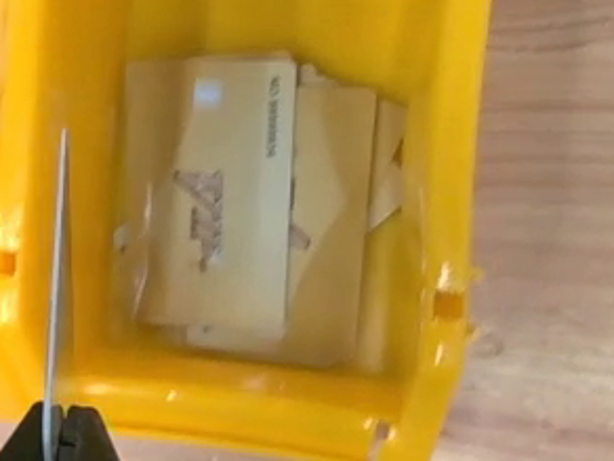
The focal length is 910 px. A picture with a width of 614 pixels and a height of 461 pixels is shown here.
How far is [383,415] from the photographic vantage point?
25.8cm

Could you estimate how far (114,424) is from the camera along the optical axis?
0.270 meters

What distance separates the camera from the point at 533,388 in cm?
29.9

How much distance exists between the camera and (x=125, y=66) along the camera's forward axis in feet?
0.969

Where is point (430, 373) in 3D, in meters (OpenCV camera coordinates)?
(0.028, 0.035, 0.228)

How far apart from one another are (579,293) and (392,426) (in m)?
0.079

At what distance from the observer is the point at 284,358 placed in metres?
0.297

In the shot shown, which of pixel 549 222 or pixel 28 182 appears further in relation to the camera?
pixel 549 222

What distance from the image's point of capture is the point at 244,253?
0.969 ft

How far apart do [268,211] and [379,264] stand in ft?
0.127

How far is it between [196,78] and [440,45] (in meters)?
0.094

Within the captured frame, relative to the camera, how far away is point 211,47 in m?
0.304

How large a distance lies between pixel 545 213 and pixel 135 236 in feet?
0.417

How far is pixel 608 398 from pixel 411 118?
0.343 feet

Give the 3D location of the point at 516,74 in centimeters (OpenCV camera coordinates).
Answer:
(6.0, -4.6, 29.9)

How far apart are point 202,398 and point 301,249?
6.1 centimetres

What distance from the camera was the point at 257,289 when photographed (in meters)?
0.296

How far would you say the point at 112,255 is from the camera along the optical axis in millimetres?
295

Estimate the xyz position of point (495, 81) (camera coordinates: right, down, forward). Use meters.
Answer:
(0.055, -0.045, 0.300)
